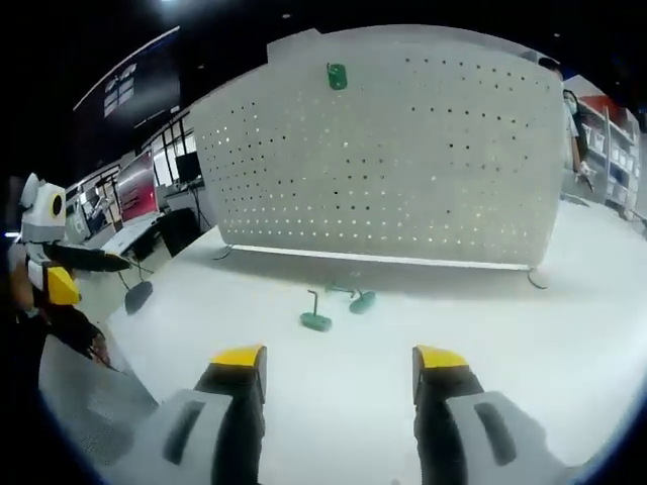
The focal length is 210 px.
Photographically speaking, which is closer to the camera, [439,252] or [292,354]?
[292,354]

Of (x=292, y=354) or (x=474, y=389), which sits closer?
(x=474, y=389)

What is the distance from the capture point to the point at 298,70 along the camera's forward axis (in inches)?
9.48

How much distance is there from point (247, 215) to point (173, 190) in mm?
2948

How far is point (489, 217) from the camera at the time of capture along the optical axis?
0.273 metres

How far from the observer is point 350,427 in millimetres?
149

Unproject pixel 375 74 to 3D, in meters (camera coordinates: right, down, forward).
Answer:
(0.054, -0.241, 0.220)

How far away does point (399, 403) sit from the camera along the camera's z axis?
16.4 centimetres

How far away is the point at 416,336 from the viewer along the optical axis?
0.234 m

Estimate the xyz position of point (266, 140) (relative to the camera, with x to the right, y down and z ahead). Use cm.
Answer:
(-12.1, -18.5, 32.2)

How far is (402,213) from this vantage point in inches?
12.69

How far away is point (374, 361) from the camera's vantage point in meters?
0.215

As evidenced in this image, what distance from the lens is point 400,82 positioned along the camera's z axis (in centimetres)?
21.7

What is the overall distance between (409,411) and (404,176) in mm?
299

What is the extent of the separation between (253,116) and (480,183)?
1.268 ft

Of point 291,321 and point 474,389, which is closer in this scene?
point 474,389

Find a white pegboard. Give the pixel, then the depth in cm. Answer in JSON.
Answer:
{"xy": [404, 152], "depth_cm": 27.1}

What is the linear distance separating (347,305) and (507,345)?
0.234 metres
